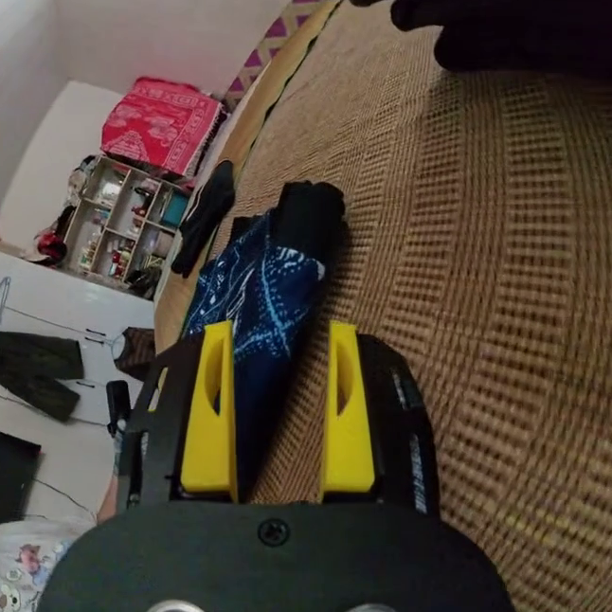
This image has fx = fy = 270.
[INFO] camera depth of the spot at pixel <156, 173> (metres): 2.4
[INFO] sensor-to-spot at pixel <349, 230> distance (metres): 0.2
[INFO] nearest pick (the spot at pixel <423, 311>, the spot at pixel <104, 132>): spot at pixel <423, 311>
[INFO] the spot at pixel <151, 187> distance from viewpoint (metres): 2.5
